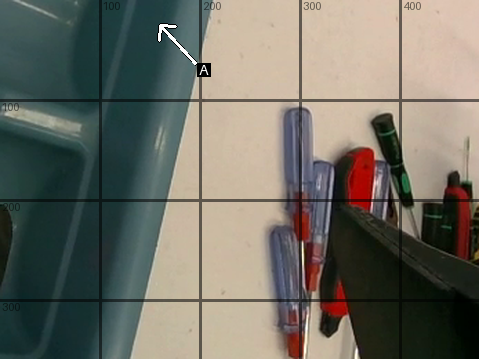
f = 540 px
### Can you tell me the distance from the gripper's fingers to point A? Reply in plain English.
134 millimetres away.

